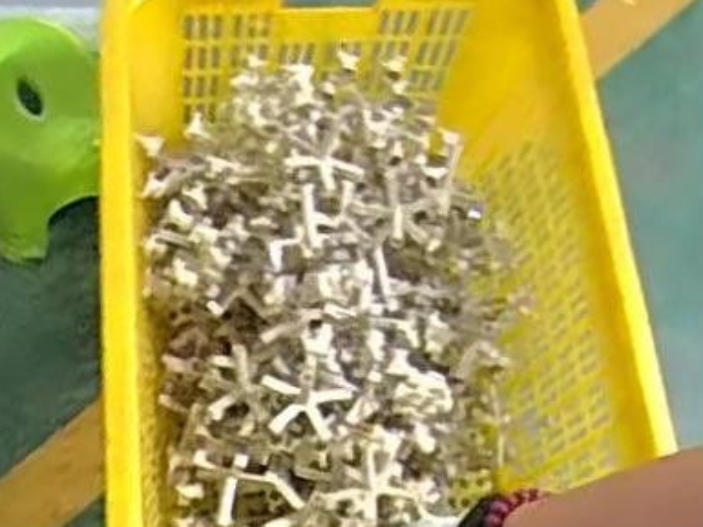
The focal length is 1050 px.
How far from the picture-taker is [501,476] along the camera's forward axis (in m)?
1.360

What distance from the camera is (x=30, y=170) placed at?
134.5cm

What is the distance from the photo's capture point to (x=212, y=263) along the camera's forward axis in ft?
4.303

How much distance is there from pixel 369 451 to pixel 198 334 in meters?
0.291

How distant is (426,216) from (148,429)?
43.9 cm

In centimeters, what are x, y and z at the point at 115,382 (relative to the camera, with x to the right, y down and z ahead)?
(-23.9, 12.0, 104.2)

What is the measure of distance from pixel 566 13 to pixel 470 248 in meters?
0.304

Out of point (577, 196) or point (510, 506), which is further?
point (577, 196)

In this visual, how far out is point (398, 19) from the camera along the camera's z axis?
1333 millimetres

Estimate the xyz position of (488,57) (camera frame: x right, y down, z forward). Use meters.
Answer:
(0.160, -0.249, 1.325)

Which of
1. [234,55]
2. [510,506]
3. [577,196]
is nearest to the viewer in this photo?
[510,506]

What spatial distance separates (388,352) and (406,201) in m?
0.219

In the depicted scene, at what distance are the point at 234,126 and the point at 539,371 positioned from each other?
482 millimetres

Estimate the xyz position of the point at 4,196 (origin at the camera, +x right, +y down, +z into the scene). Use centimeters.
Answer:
(-46.9, -9.2, 137.8)

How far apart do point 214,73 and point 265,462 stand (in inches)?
20.04

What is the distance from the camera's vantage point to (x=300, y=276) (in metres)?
1.262

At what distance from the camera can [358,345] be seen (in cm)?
126.2

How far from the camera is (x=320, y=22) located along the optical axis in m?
1.323

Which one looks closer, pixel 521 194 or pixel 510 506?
pixel 510 506

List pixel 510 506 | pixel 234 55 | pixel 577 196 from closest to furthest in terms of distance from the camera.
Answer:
pixel 510 506 < pixel 577 196 < pixel 234 55

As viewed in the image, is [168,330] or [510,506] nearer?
[510,506]

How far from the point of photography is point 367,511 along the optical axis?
1.247m

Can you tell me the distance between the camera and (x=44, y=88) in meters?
1.404
